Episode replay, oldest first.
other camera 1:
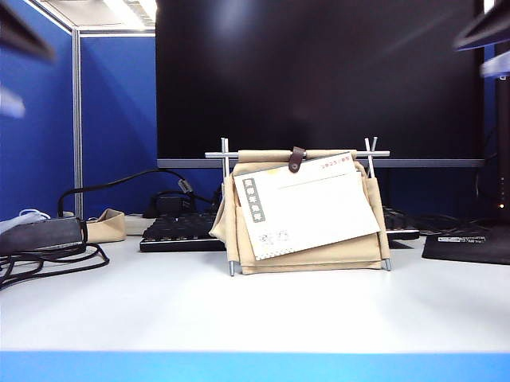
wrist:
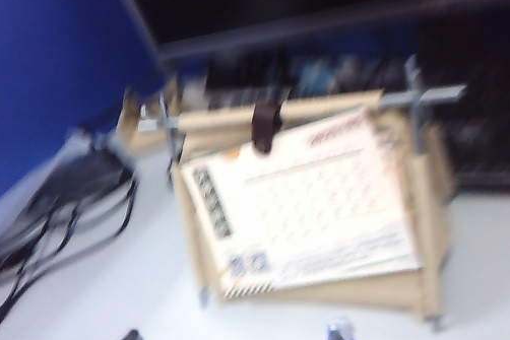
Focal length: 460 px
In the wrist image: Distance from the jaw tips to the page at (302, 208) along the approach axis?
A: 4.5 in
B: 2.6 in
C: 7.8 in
C
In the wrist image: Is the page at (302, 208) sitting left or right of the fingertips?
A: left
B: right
B
